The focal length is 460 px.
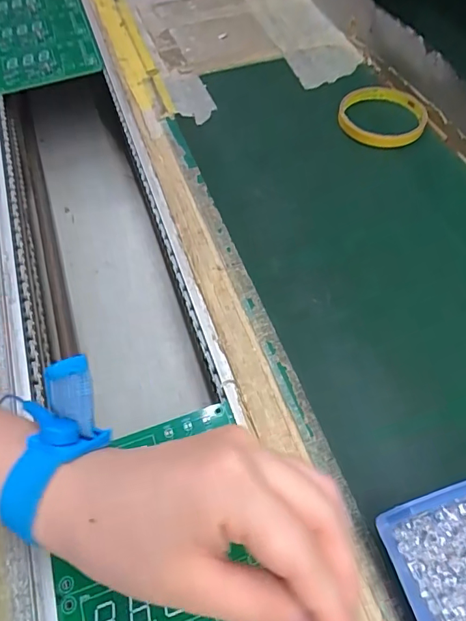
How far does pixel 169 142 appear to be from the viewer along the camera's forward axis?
17.46 inches

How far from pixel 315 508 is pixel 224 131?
1.270 feet

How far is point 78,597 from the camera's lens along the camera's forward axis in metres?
0.25

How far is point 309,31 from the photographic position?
0.53 metres

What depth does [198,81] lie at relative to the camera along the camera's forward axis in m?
0.50

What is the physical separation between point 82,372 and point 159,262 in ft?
1.08

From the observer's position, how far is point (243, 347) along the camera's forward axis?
1.055 feet

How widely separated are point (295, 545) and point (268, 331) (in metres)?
0.18

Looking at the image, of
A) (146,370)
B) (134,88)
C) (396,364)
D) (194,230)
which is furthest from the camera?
(134,88)

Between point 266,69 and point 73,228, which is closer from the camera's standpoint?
point 266,69

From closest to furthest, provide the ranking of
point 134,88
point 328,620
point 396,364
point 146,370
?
1. point 328,620
2. point 396,364
3. point 146,370
4. point 134,88

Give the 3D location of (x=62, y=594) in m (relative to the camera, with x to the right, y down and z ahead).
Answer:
(-0.095, 0.159, 0.256)

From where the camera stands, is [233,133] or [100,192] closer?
[233,133]

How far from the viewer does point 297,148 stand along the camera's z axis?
0.44 m

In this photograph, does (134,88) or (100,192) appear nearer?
(134,88)

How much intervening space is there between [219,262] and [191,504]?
0.23m

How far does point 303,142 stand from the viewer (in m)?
0.45

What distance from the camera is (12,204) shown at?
16.91 inches

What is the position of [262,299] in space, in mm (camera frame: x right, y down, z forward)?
(22, -8, 344)

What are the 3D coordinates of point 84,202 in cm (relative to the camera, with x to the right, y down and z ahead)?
(-19.2, -14.0, 59.4)

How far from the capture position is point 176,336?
470mm

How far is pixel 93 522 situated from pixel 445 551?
181 millimetres

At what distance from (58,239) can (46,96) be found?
180mm
